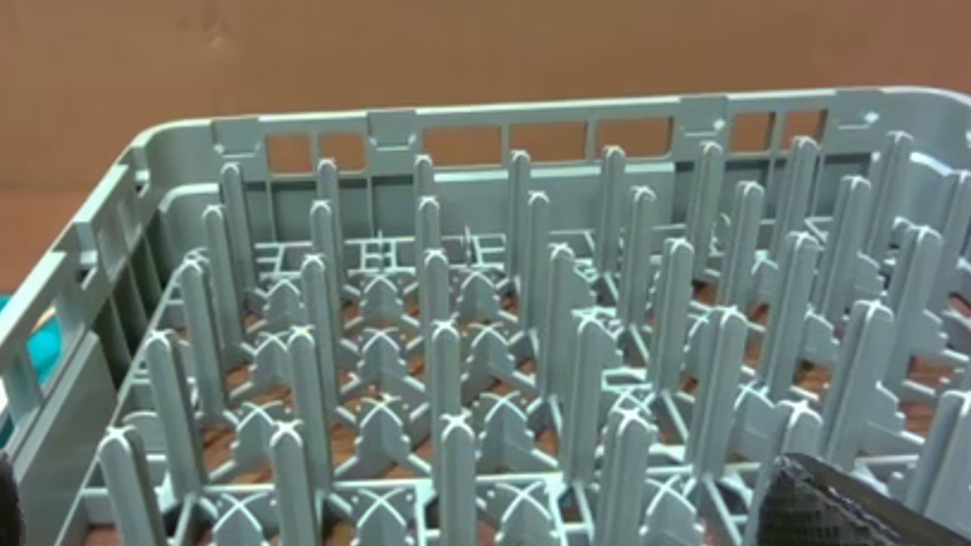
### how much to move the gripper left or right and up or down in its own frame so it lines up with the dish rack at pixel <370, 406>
left: 0.3 inches; down: 6.1 inches

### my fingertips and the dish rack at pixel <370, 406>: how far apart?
10.2 inches

